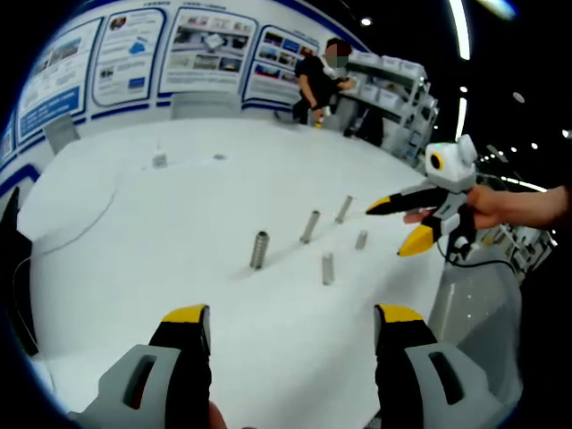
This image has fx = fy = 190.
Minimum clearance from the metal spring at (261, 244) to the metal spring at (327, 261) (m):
0.08 metres
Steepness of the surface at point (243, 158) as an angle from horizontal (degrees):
0°
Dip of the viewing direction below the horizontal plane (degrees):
35°
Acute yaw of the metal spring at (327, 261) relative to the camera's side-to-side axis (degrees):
84°
